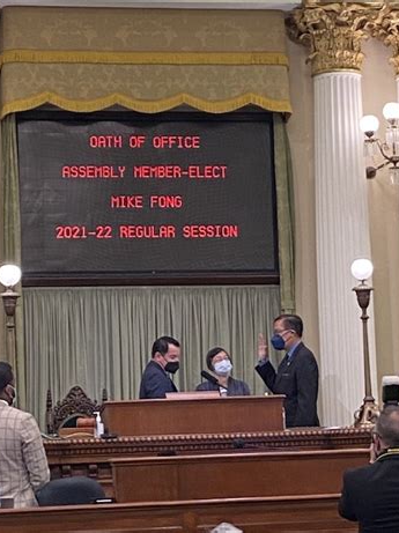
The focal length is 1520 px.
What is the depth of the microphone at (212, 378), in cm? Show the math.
Edge pixels: (201, 371), (223, 386)
True size across the line of sight ≈ 23.7 cm
Size in the image = √((223 − 201)² + (386 − 371)²) = 27 px
Distance = focal length × true size / size in the image = 1520 × 23.7 / 27 = 1334.2 cm
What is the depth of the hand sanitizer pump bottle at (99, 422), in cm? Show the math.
Edge pixels: (98, 411), (99, 438)
True size across the line of sight ≈ 22.1 cm
Size in the image = √((99 − 98)² + (438 − 411)²) = 27 px
Distance = focal length × true size / size in the image = 1520 × 22.1 / 27 = 1244.1 cm
